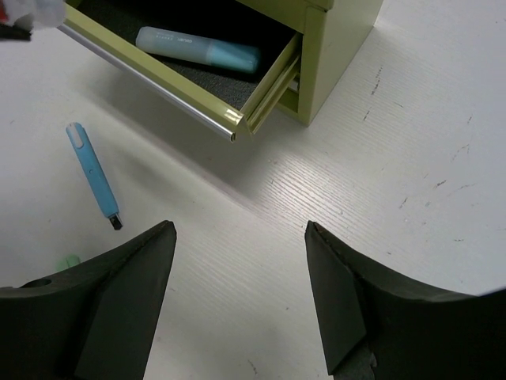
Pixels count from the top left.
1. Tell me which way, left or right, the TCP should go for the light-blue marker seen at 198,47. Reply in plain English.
For alignment with the light-blue marker seen at 198,47, the direction of travel is left.
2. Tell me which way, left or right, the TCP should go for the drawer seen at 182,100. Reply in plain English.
For alignment with the drawer seen at 182,100, the direction of travel is left.
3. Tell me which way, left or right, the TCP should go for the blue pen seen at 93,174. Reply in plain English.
For alignment with the blue pen seen at 93,174, the direction of travel is left.
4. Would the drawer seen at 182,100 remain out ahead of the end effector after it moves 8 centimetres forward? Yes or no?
Yes.
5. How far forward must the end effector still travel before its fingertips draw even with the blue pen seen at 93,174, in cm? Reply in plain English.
In the gripper's forward direction, the gap from the tips to the blue pen seen at 93,174 measures 16.2 centimetres.
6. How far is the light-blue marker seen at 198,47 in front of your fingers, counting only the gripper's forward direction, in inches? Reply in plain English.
Along where the gripper points, the separation between its tips and the light-blue marker seen at 198,47 is 7.5 inches.
